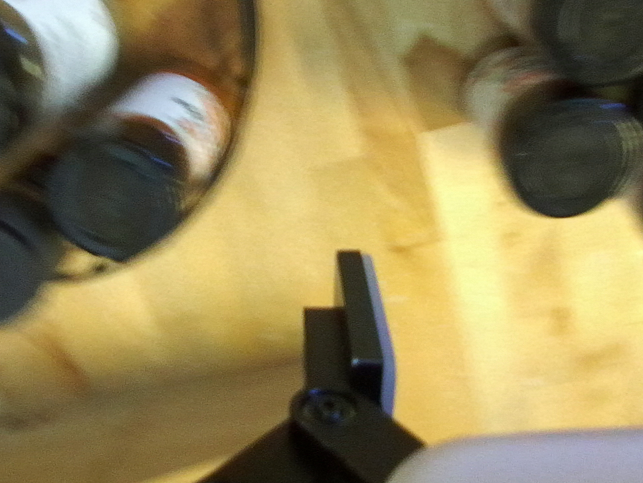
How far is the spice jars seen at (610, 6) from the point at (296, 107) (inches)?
6.3 in
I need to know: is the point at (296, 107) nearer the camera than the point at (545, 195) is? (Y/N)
N
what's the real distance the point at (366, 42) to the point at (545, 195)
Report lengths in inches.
4.9 in
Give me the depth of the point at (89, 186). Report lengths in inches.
8.5 in
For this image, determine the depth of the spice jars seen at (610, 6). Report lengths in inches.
8.5 in
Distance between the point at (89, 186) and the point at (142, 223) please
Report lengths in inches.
0.8 in
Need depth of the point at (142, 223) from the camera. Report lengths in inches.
8.7 in
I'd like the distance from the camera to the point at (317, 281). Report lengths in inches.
15.2 in
